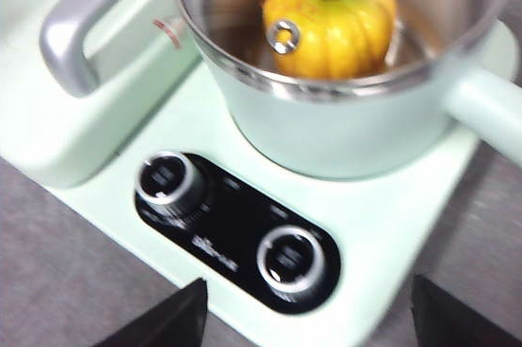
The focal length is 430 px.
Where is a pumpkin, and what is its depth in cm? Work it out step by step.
Location: (330, 20)
Endpoints: (263, 20), (395, 20)
Apparent size = 395 − 263 = 132 px
Real size ≈ 7.4 cm
Depth = focal length × real size ÷ apparent size = 430 × 7.4 ÷ 132 = 24.1 cm
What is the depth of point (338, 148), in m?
0.215
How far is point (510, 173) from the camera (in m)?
0.302
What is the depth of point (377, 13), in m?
0.229
